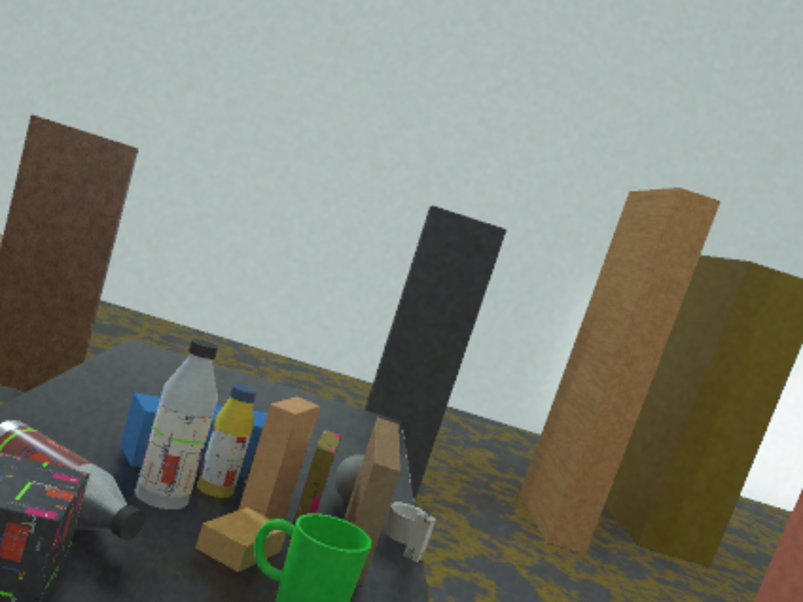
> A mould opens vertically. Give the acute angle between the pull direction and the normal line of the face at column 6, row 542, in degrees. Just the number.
90
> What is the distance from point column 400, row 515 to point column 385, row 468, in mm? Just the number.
184
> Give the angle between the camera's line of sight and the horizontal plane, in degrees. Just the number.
5
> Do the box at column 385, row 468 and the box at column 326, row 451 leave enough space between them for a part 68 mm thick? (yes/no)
no
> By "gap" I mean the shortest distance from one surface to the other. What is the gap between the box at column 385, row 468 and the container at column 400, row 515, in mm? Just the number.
21
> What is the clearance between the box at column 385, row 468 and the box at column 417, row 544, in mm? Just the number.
47
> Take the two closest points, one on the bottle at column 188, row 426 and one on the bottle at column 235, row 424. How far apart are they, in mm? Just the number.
30
